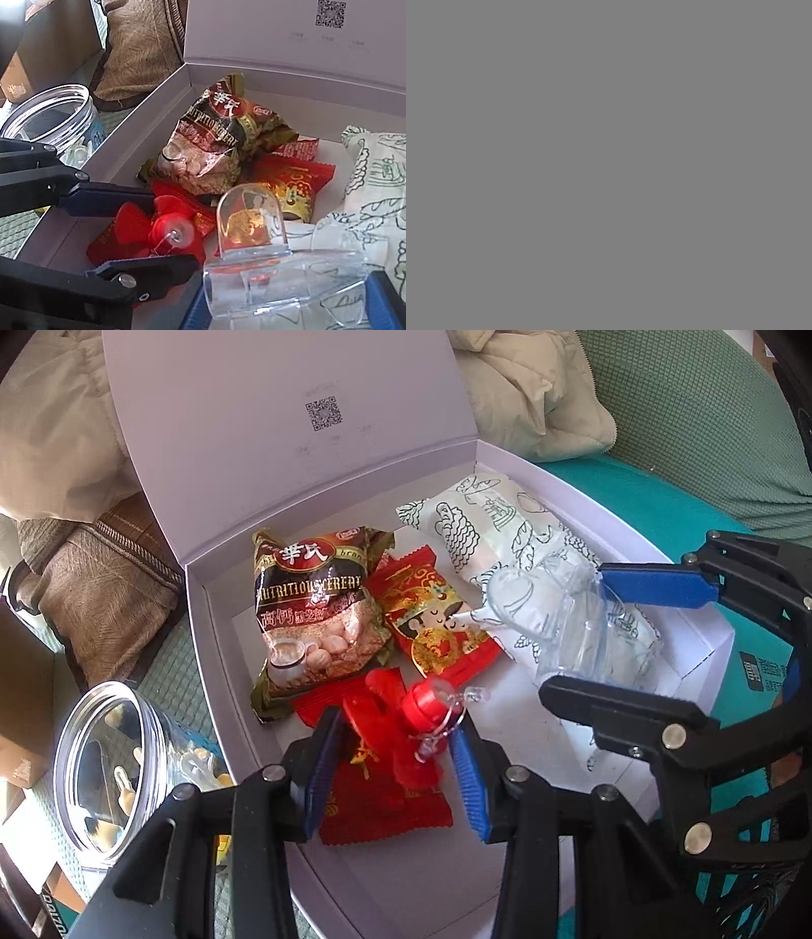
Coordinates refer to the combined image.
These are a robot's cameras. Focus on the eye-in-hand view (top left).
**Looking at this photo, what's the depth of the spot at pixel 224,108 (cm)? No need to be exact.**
The distance from the camera to the spot at pixel 224,108 is 20cm.

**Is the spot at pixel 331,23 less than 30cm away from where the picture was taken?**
Yes.

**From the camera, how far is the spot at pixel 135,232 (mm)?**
The spot at pixel 135,232 appears at a camera distance of 167mm.

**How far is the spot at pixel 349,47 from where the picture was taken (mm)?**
The spot at pixel 349,47 appears at a camera distance of 192mm.

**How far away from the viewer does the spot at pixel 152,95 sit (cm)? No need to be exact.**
The z-distance from the camera to the spot at pixel 152,95 is 23cm.

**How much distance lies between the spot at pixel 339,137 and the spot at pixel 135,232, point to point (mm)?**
Between the spot at pixel 339,137 and the spot at pixel 135,232, the distance is 160mm.

